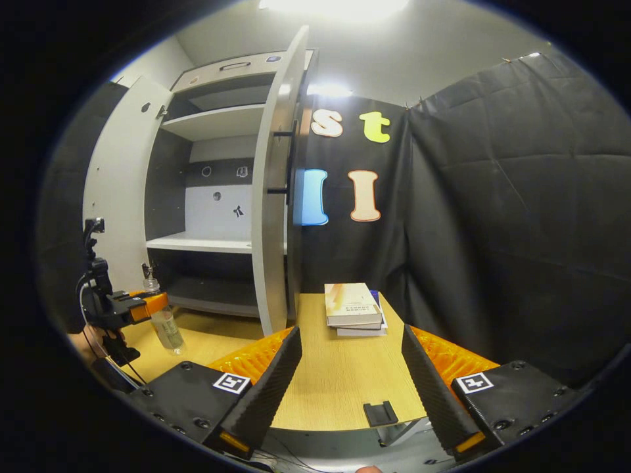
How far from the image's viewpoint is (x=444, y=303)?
767 mm

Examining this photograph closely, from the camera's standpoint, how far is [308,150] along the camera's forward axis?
996mm

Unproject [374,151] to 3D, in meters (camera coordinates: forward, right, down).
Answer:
(1.069, 0.320, -0.556)

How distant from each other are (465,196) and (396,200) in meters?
0.453

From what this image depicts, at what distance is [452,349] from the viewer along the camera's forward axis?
3.41 inches

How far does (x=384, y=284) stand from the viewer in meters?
1.110

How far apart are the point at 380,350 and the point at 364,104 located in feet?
4.835

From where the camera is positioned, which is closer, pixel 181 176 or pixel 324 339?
pixel 324 339

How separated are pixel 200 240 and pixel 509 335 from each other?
3.701 feet

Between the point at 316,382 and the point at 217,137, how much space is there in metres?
1.043

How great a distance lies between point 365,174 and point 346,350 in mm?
947

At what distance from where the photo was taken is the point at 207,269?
0.797 metres

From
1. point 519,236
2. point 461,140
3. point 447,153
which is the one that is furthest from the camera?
point 447,153

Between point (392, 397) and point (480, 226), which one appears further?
point (480, 226)

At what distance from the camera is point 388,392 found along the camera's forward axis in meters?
0.364

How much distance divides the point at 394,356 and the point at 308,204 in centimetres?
77.0

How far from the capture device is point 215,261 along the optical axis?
0.796m

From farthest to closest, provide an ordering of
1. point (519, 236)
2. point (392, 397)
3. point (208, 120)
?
point (208, 120)
point (519, 236)
point (392, 397)

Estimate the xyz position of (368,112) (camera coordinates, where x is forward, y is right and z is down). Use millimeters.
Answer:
(1066, 290, -885)

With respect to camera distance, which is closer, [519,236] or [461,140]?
[519,236]

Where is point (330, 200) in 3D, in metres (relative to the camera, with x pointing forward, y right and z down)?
(1.025, 0.074, -0.202)

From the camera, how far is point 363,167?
3.469ft

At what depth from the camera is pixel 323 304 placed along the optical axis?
2.882ft
